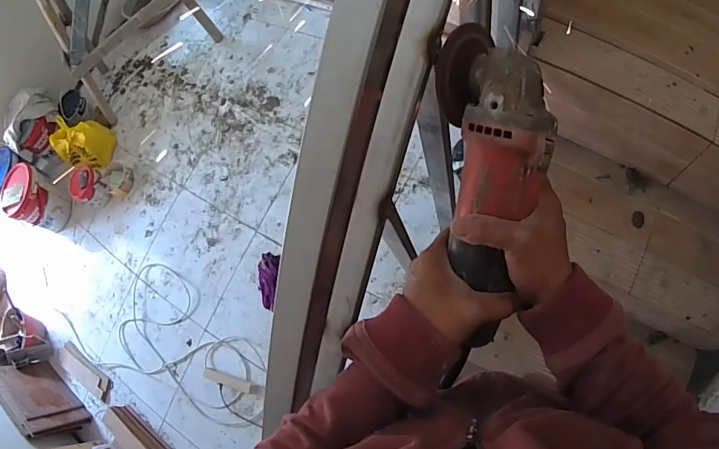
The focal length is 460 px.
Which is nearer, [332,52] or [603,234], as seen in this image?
[332,52]

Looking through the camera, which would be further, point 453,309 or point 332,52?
point 453,309

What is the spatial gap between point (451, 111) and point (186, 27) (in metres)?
2.76

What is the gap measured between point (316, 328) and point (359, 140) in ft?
0.53

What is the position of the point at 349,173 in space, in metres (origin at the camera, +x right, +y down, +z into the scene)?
(-0.007, -0.033, 0.296)

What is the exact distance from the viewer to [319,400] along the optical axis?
35.8 cm

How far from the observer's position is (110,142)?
232.4 centimetres

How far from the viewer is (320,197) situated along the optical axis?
293 millimetres

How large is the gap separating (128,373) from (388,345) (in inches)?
83.47

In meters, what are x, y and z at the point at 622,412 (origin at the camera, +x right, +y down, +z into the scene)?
(0.196, 0.151, 0.289)

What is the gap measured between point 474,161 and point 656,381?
23.3cm

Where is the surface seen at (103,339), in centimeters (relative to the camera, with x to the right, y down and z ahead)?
(-135.3, 60.9, 207.4)

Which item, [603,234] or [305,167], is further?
[603,234]

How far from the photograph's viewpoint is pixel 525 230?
0.31m

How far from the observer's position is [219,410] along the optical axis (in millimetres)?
1774

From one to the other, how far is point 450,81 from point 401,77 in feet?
0.13

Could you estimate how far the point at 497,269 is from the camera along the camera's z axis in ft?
1.12

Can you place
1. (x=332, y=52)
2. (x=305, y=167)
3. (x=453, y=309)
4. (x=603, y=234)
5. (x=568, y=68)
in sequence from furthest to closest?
(x=603, y=234) → (x=568, y=68) → (x=453, y=309) → (x=305, y=167) → (x=332, y=52)

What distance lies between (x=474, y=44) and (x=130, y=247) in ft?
7.35

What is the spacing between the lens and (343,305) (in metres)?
0.46

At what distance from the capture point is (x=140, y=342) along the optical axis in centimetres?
200.4

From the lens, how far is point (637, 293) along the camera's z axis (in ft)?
2.64

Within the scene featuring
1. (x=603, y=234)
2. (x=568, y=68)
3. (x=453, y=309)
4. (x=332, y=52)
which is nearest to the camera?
(x=332, y=52)
